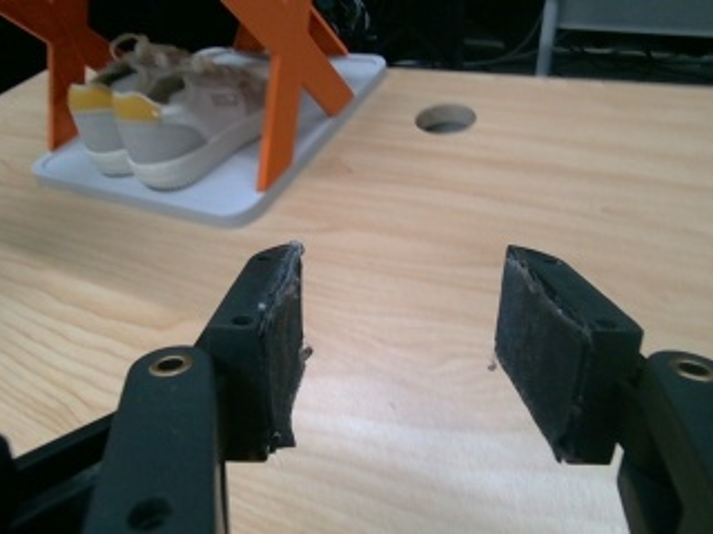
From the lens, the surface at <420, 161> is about 361 mm away.
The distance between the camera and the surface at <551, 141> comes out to 355 mm.
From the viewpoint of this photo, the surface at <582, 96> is 392 mm away.
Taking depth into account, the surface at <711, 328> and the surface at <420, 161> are 211 mm apart.
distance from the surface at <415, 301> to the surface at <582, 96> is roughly 254 mm
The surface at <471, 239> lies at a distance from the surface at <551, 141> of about 122 mm.
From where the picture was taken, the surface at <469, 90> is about 427 mm away.
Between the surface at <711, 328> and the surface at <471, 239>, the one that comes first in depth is the surface at <711, 328>.
